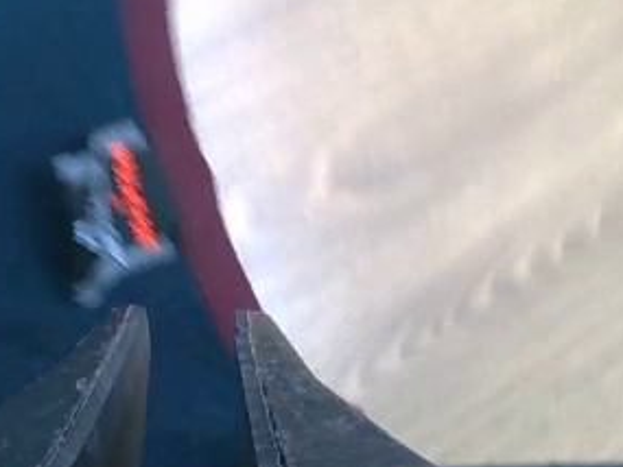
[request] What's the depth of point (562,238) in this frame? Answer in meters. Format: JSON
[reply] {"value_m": 0.356}
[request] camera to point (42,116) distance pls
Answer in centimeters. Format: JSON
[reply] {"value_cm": 23.3}
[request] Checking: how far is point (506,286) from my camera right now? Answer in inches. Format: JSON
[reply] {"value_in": 13.4}
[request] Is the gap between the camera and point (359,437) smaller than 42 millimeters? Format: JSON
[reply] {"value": false}
